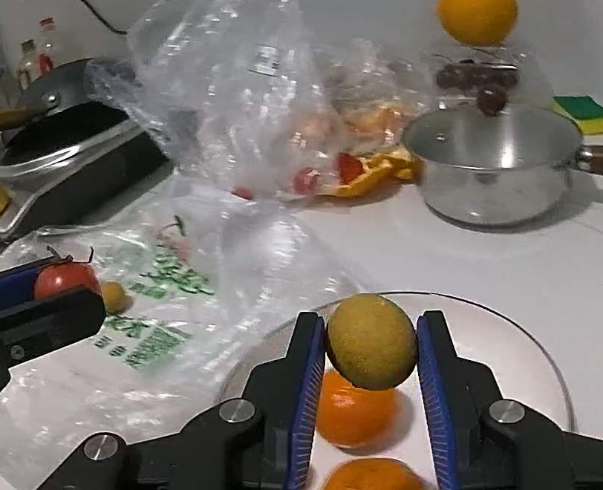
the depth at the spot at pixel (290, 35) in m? About 0.434 metres.
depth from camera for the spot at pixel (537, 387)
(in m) About 0.206 metres.
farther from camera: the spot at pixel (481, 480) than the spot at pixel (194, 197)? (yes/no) No.
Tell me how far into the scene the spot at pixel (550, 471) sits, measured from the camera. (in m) I'd say 0.059 metres.
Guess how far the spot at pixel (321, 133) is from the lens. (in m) 0.447 metres from the camera.
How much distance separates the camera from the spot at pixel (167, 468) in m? Estimated at 0.074 metres.
